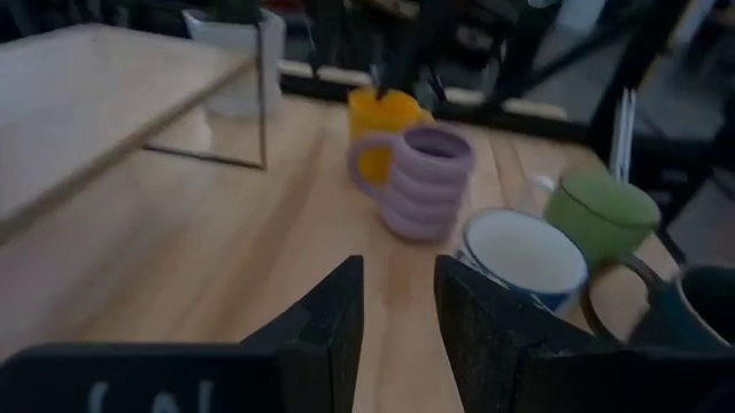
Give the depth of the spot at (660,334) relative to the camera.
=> 9.7 inches, roughly.
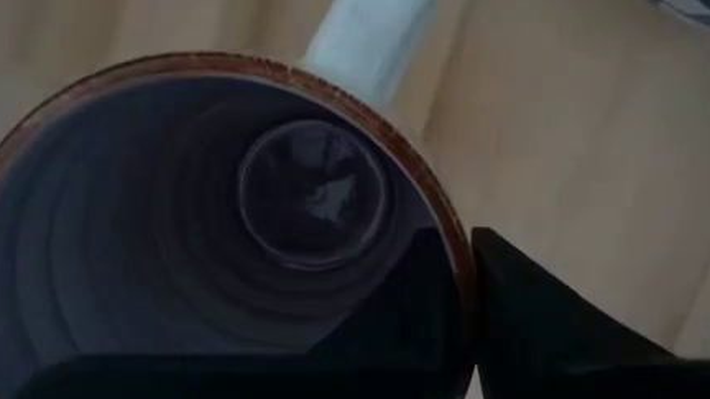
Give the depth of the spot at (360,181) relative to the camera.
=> 6.1 inches, roughly.
